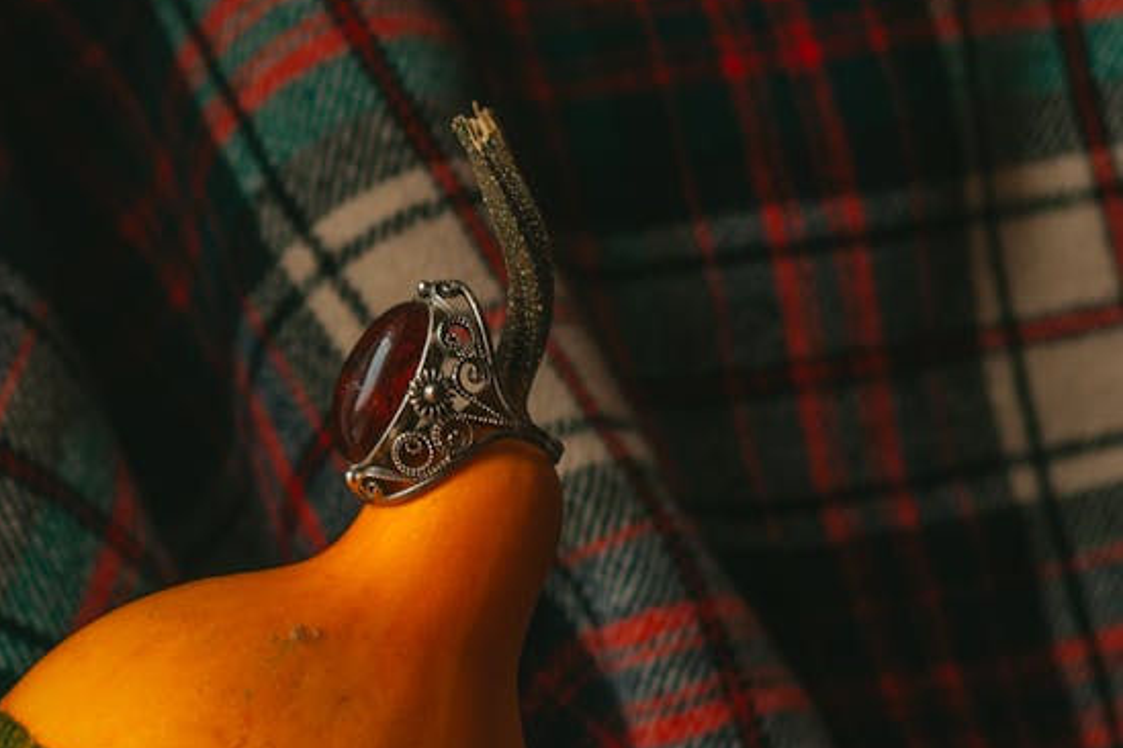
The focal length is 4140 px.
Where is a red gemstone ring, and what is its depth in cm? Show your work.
Position in the image: (424, 395)
Opposite edges: (373, 503), (471, 293)
Apparent size = √((471 − 373)² + (503 − 293)²) = 232 px
Real size ≈ 3.0 cm
Depth = focal length × real size / apparent size = 4140 × 3.0 / 232 = 53.5 cm
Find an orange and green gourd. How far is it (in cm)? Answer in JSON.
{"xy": [299, 736], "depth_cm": 50.5}
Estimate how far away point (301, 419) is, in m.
0.705
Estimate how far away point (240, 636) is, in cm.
51.0
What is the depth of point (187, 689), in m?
0.505
